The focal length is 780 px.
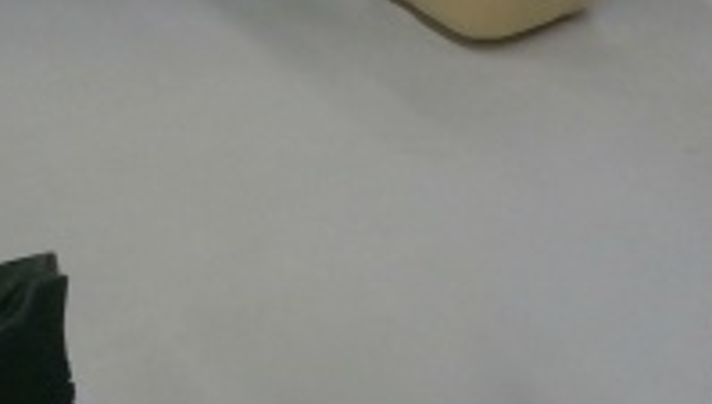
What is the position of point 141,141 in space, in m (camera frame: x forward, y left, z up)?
(0.277, 0.077, 0.022)

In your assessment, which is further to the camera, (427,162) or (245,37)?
(245,37)

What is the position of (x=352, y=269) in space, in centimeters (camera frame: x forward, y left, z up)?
(23.6, 0.1, -2.1)

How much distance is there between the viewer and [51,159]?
0.872 ft

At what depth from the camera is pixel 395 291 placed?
231mm

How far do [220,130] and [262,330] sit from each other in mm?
95

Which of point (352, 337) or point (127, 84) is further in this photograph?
point (127, 84)

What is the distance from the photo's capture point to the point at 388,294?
0.751ft

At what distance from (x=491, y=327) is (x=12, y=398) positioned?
164mm

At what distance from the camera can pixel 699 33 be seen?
14.08 inches

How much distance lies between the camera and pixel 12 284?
8.1 cm

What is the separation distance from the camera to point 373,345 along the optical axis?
215 mm

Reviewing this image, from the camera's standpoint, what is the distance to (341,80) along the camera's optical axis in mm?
313

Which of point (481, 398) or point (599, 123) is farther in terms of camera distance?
point (599, 123)

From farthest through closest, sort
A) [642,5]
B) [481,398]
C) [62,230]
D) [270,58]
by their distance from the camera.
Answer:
[642,5] → [270,58] → [62,230] → [481,398]

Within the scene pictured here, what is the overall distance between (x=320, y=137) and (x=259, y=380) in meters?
0.108

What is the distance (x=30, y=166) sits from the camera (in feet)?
0.860

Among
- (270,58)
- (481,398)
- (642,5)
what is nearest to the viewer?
(481,398)

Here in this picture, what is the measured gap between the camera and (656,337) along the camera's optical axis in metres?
0.224

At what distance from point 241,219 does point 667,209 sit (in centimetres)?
14.2

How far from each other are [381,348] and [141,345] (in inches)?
2.61

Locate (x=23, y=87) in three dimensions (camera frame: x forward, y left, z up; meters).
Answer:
(0.296, 0.129, 0.044)

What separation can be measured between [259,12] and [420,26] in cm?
7.2
